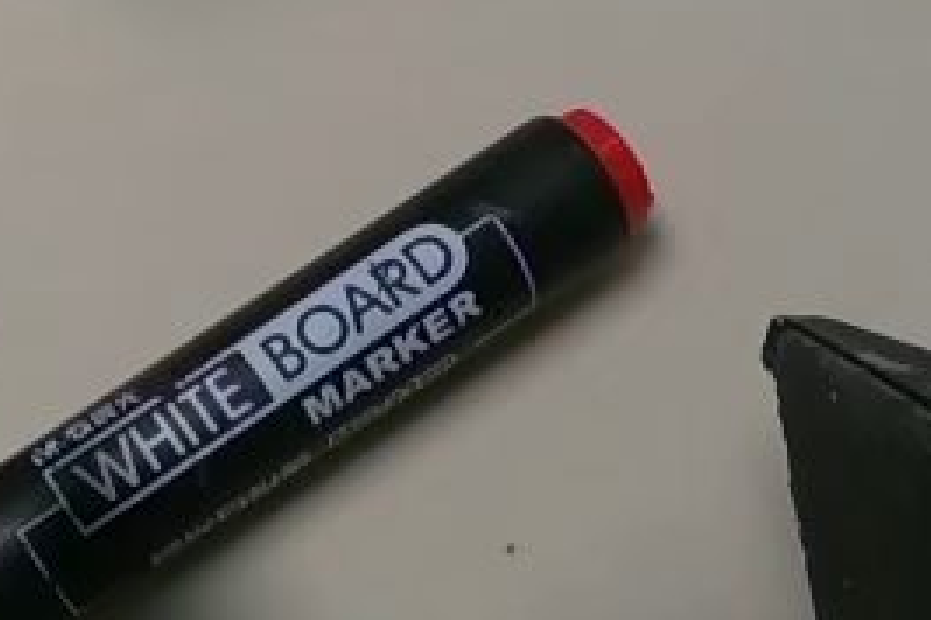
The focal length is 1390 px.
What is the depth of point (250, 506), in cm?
15.5
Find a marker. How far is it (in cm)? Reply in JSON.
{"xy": [285, 380], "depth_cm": 14.2}
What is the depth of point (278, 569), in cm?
15.2
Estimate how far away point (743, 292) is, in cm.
16.0
